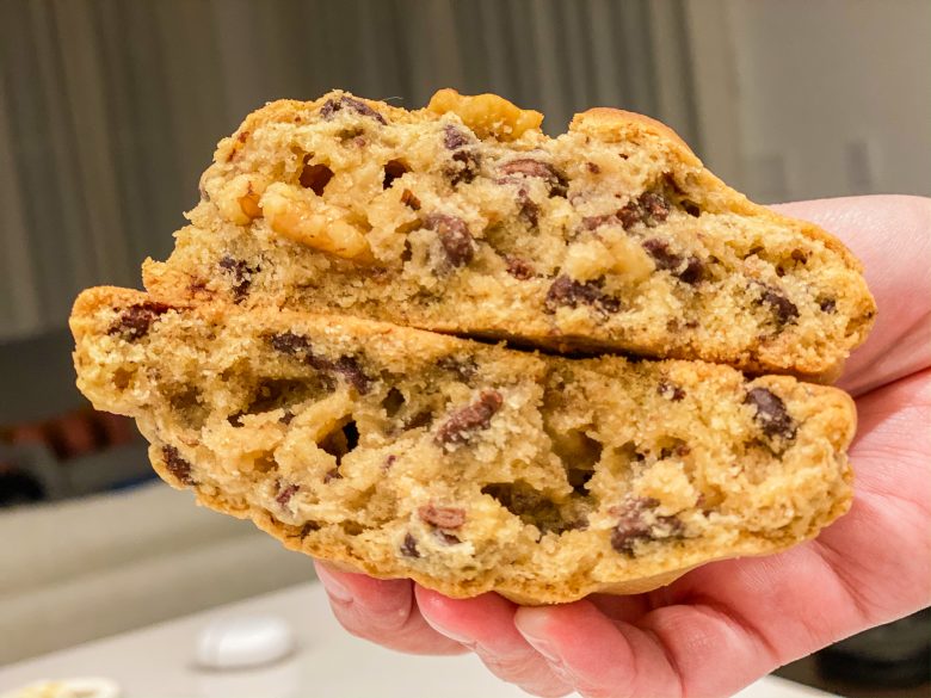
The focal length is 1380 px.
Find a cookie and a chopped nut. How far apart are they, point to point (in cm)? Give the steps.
Cookie: at (464, 448), depth ~ 18.9 cm
Chopped nut: at (486, 113), depth ~ 20.5 cm
Offset in the image plane ~ 4.9 cm
Depth offset = 20.5 - 18.9 = 1.6 cm
Total distance = sqrt(offset in the image plane**2 + depth offset**2) = sqrt(4.9**2 + 1.6**2) = 5.2 cm
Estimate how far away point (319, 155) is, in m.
0.198
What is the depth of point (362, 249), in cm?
19.4
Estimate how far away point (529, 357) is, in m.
0.193
